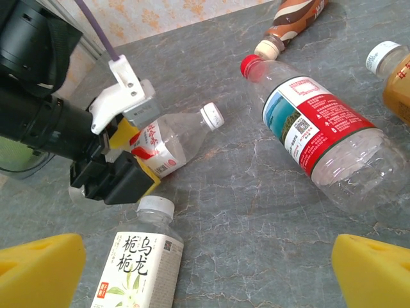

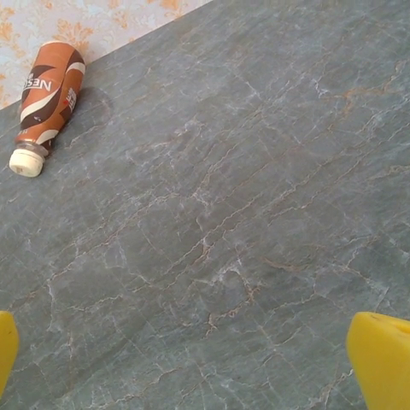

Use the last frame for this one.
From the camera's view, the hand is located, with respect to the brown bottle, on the right.
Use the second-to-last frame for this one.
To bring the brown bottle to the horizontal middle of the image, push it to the left.
